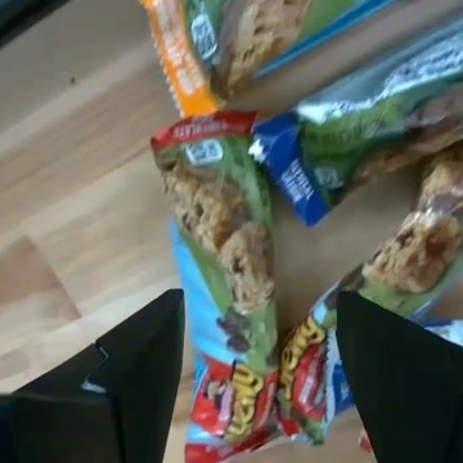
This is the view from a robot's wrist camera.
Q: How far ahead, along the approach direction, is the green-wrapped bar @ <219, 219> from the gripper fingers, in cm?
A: 2.1 centimetres
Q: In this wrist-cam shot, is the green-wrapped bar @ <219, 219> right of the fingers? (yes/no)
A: no
